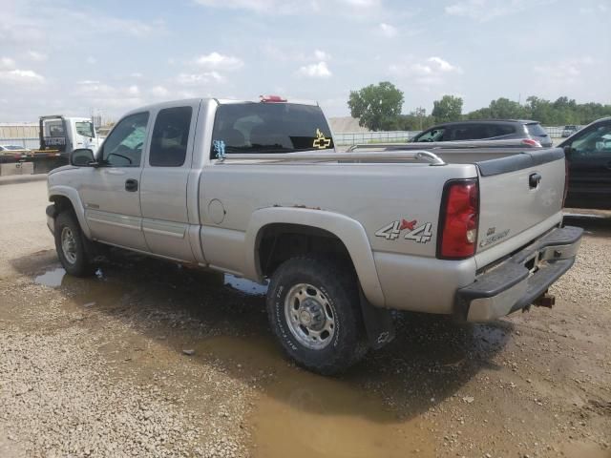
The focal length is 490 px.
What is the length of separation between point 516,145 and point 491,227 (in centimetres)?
149

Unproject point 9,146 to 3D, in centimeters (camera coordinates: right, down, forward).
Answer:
(-1817, -506, 2994)

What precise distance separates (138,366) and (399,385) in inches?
75.4

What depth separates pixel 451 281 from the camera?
269cm

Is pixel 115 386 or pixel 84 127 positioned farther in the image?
pixel 84 127

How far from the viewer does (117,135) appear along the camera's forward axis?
17.1 feet

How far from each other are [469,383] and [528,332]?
1.04 metres

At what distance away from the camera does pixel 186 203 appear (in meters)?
4.11

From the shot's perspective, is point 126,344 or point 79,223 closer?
point 126,344

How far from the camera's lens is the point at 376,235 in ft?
9.53

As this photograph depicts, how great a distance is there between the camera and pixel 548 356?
3.62 metres

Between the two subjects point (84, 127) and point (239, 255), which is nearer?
point (239, 255)

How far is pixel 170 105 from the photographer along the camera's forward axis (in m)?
4.54

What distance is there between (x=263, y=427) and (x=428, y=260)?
1382 mm

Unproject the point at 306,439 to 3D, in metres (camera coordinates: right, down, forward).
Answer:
(0.01, 1.20, 2.79)

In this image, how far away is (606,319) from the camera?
4.19 meters

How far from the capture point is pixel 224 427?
9.48 ft

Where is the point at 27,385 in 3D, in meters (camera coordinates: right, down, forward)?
(-1.94, 1.09, 3.40)

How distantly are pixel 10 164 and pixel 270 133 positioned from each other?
18267mm

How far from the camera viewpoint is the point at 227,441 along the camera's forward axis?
277cm

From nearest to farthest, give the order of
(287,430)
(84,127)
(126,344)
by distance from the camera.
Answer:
1. (287,430)
2. (126,344)
3. (84,127)

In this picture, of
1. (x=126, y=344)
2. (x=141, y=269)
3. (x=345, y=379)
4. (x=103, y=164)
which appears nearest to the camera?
(x=345, y=379)

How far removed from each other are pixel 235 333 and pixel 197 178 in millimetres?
1367
